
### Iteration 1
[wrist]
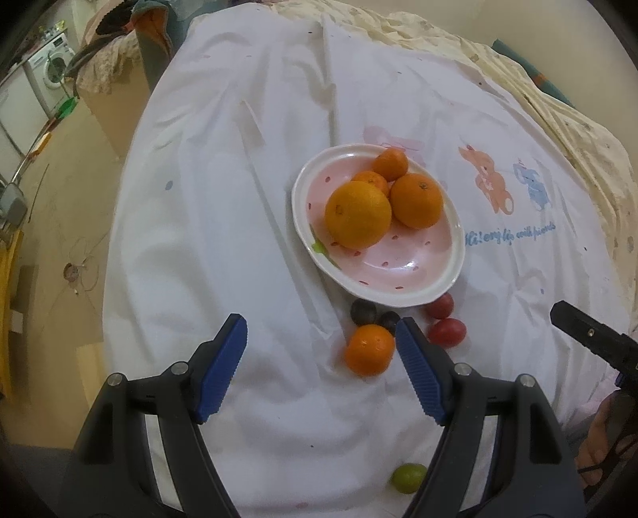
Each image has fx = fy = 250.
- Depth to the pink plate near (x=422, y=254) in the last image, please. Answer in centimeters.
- 25.9 cm.
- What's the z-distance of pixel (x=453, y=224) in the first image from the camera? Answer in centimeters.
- 26.2 cm.

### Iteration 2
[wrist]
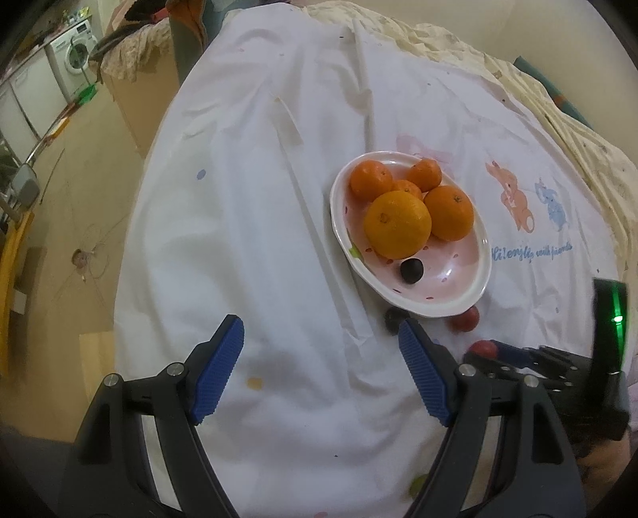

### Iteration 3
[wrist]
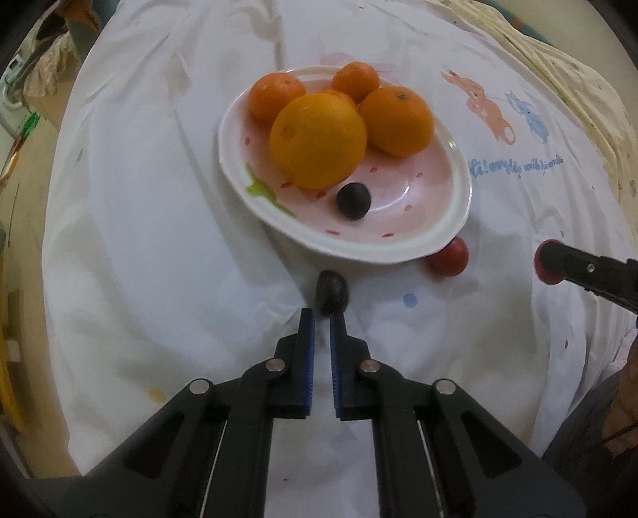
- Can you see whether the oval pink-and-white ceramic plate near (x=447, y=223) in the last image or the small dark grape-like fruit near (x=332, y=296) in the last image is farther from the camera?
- The oval pink-and-white ceramic plate.
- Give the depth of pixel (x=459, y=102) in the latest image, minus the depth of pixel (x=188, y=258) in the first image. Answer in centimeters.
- 4.1 cm.
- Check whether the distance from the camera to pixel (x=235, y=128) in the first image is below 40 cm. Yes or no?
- Yes.
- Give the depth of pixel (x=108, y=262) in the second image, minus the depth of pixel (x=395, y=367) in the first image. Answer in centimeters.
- 44.5 cm.
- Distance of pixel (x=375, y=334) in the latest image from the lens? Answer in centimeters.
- 13.8 cm.
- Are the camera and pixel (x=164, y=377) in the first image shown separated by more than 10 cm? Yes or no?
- No.
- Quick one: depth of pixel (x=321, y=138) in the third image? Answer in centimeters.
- 12.5 cm.
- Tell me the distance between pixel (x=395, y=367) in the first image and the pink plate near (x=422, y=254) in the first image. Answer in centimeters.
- 12.8 cm.
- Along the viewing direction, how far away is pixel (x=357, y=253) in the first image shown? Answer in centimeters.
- 24.5 cm.
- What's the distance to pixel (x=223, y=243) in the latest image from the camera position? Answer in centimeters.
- 13.6 cm.
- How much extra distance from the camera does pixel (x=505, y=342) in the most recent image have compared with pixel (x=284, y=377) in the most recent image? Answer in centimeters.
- 7.1 cm.
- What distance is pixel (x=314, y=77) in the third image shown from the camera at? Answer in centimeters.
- 18.3 cm.
